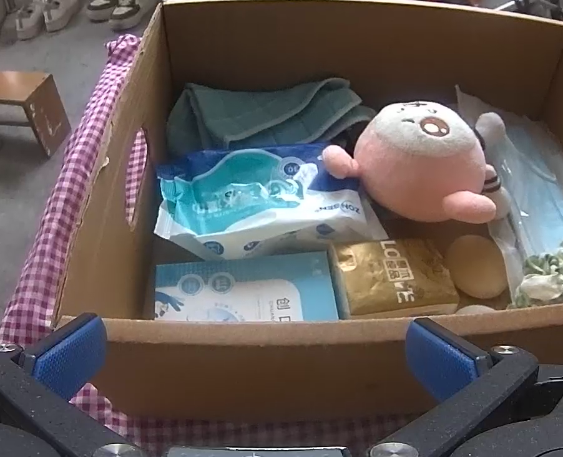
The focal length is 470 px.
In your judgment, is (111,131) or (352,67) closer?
(111,131)

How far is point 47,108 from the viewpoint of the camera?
3.308 feet

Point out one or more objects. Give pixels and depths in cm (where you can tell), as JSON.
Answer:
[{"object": "wooden stool", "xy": [9, 106]}, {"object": "cardboard box", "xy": [255, 361], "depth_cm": 17.7}]

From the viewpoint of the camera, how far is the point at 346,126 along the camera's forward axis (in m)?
0.357

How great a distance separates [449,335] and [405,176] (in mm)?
181

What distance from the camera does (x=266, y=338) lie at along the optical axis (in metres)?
0.166

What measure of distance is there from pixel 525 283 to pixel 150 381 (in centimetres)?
22.7

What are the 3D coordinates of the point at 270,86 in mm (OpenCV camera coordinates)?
(-9, -121, 389)

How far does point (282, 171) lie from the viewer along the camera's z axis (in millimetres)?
321

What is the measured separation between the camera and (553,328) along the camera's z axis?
0.171 meters

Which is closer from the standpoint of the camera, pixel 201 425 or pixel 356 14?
pixel 201 425

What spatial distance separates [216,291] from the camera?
0.916 ft

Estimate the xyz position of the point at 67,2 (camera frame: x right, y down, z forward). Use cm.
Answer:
(-80.3, -85.7, 149.6)

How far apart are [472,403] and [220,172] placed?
0.871 feet

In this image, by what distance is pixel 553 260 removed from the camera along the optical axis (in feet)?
0.887

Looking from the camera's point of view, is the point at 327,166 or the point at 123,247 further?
the point at 327,166

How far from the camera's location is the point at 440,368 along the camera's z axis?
4.42 inches

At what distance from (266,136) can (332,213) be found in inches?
4.24
